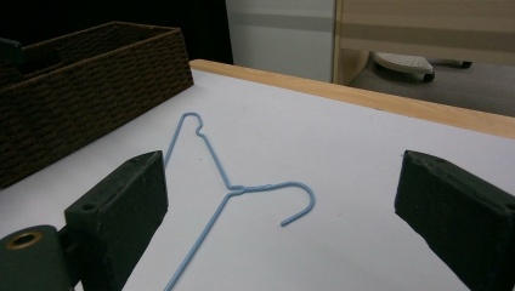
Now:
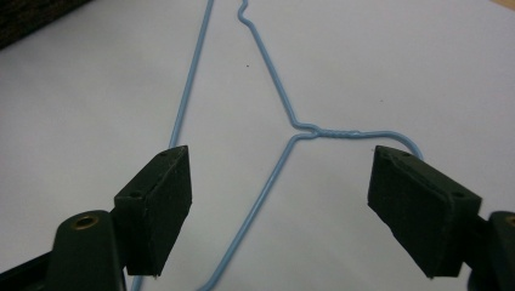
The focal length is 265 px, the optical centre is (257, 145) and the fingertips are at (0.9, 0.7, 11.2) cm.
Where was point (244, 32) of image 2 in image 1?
[199, 141]
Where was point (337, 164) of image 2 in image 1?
[256, 206]
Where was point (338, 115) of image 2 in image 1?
[257, 178]
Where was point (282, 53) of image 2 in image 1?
[223, 149]
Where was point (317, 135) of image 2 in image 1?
[243, 191]
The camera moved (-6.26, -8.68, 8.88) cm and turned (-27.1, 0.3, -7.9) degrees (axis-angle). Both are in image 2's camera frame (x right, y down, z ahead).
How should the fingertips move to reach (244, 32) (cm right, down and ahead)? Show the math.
Same point in image 1: (199, 141)
Lens distortion: small
Without the rotation = (199, 141) rotated by (27.1, -0.3, 7.9) degrees = (200, -5)
Shift in x = 200 - 244 = -44 px
Pixels from centre = 200 - 257 = -57 px
Depth = (focal length * move right - pixels from centre * move ahead) / shift = (265 * (-6.26) - (-57) * 8.88) / (-44) = (-1658.9 - (-506.16)) / (-44) = -1152.74 / (-44) = 26.2 cm
Right of the camera = (x - centre x) * depth / focal length = (244 - 257) * 26.2 / 265 = -1.3 cm
Down from the camera = (y - centre y) * depth / focal length = (32 - 145) * 26.2 / 265 = -11.2 cm
Offset = (right, down, depth) - fingertips = (-1.3, -11.2, 26.2) - (0.9, 0.7, 11.2) = (-2.2, -11.9, 15.0) cm
If I closed now, would that point be between the fingertips? no
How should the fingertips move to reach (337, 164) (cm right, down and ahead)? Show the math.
Same point in image 1: (256, 206)
Lens distortion: small
Without the rotation = (256, 206) rotated by (27.1, -0.3, 7.9) degrees = (255, 78)
Shift in y = 78 - 164 = -86 px
Pixels from centre = 78 - 145 = -67 px
Depth = (focal length * move down - pixels from centre * move ahead) / shift = (265 * (-8.68) - (-67) * 8.88) / (-86) = (-2300.2 - (-594.96)) / (-86) = -1705.24 / (-86) = 19.8 cm
Right of the camera = (x - centre x) * depth / focal length = (337 - 257) * 19.8 / 265 = 6.0 cm
Down from the camera = (y - centre y) * depth / focal length = (164 - 145) * 19.8 / 265 = 1.4 cm
Offset = (right, down, depth) - fingertips = (6.0, 1.4, 19.8) - (0.9, 0.7, 11.2) = (5.1, 0.7, 8.6) cm
If I closed now, would that point be between the fingertips? no
